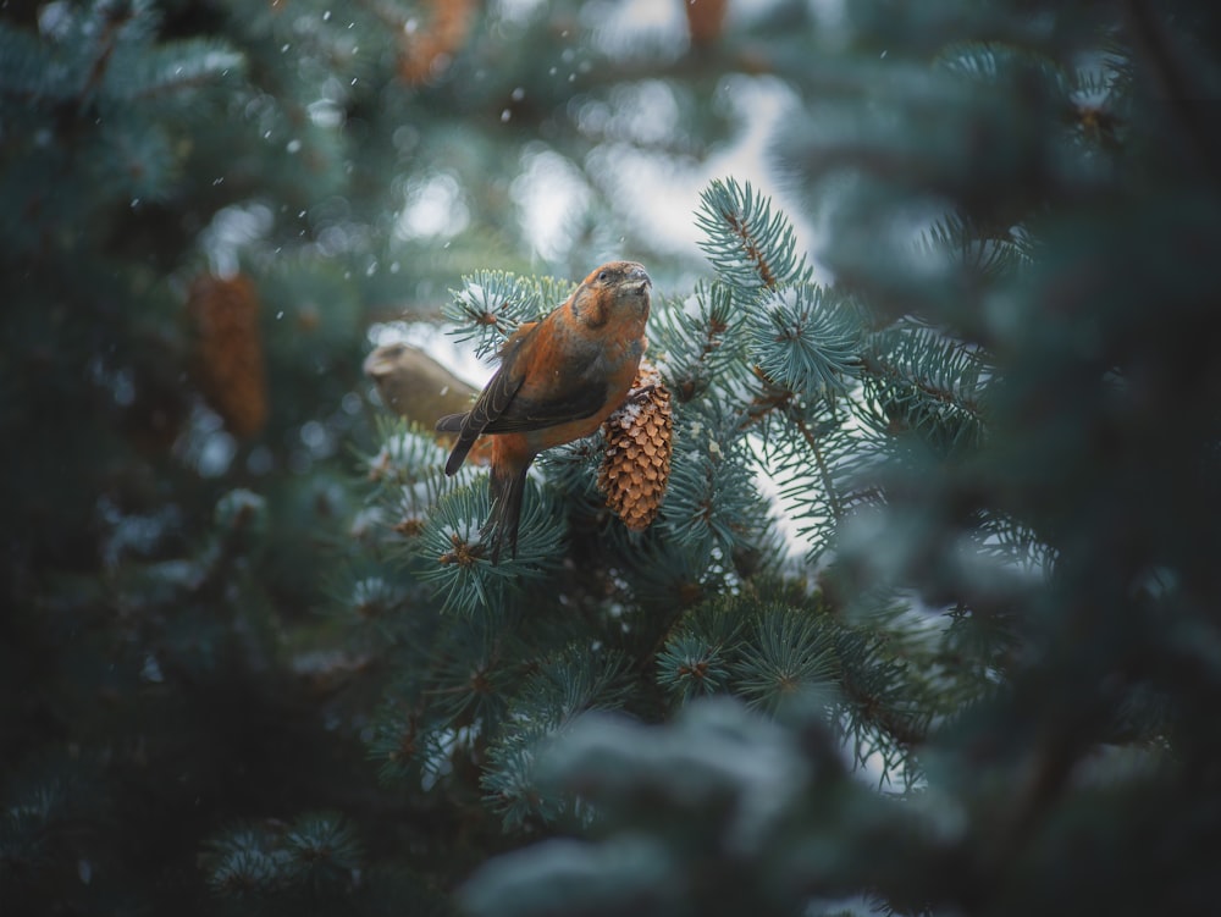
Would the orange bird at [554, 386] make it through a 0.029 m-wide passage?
no
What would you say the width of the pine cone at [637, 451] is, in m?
0.031 m or so.
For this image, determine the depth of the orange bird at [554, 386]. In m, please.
That's 0.593 m.
